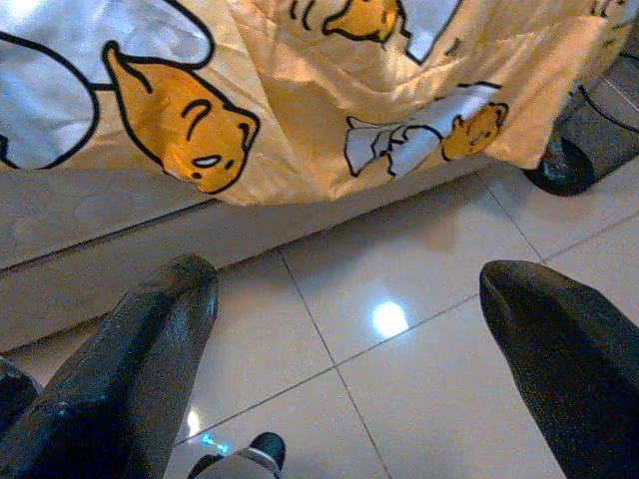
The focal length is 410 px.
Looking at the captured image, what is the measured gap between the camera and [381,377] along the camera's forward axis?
29.09 inches

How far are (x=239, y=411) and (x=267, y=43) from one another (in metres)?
0.578

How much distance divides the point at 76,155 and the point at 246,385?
1.599 feet

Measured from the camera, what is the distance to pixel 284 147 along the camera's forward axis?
1.411 ft

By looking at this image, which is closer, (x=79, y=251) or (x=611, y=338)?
(x=611, y=338)

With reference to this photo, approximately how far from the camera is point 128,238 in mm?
538

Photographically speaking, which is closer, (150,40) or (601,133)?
(150,40)

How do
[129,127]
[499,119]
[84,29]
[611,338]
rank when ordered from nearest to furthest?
[611,338]
[84,29]
[129,127]
[499,119]

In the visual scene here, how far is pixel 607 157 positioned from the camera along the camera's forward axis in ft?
3.024

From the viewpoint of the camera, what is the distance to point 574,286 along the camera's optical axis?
0.252 feet

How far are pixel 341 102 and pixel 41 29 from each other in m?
0.275

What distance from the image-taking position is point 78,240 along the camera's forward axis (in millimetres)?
499

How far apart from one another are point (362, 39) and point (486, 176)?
0.664 m

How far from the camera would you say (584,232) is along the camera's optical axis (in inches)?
36.54

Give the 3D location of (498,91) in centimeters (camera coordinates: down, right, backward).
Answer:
(-21.7, 26.9, -60.2)

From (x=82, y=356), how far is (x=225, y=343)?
703 mm

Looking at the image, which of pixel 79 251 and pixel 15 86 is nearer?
pixel 15 86

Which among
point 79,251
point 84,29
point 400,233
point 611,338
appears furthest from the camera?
point 400,233

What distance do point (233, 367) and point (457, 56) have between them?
0.596 meters

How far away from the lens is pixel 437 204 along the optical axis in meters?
0.901

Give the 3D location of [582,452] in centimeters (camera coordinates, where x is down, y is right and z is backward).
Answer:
(3.7, 4.5, -6.9)

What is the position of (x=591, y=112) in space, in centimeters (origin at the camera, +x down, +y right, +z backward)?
(-27.8, 60.9, -90.1)

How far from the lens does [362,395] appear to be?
0.722m
